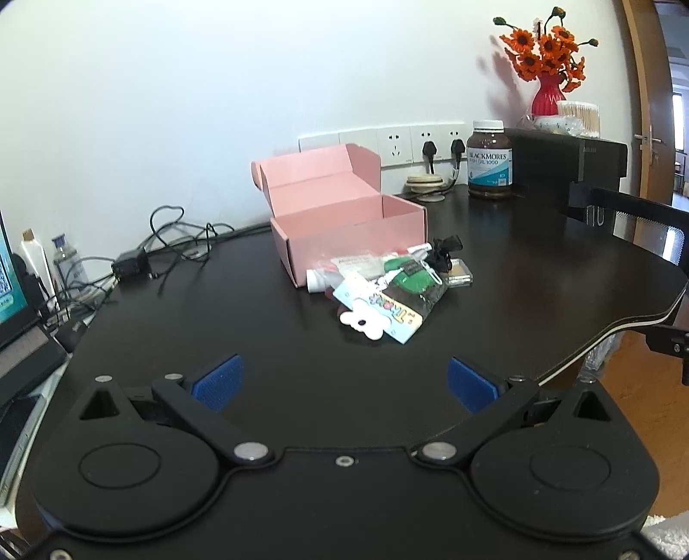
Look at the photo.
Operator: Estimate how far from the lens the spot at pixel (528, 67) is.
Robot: 57.6 cm.
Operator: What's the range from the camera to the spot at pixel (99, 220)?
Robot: 53.8 cm.
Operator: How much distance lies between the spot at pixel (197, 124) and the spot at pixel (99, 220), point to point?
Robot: 29.7 cm.
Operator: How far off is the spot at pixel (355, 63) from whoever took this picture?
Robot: 58.6 cm.
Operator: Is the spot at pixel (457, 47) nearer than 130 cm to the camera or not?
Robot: Yes.
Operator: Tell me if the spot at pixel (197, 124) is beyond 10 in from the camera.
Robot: Yes.
